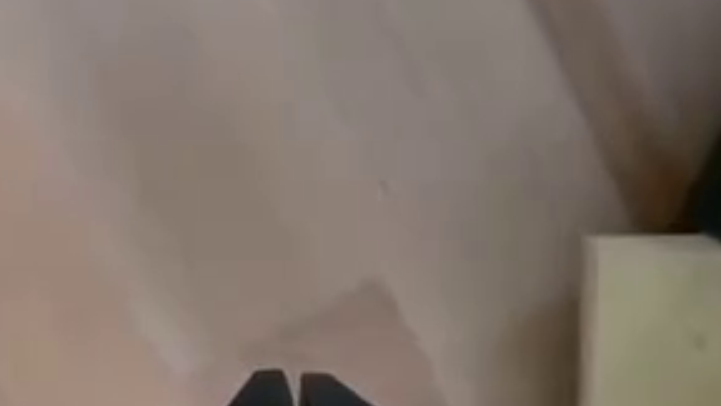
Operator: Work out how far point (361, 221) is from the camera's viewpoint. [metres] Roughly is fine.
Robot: approximately 0.15 metres
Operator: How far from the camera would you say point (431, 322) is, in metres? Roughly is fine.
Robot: approximately 0.15 metres
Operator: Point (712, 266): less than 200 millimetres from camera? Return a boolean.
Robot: true
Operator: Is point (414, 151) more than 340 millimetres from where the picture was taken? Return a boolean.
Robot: false
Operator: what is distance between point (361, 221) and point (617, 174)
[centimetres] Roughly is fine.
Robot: approximately 4 centimetres
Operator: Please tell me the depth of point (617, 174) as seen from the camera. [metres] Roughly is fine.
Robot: approximately 0.15 metres
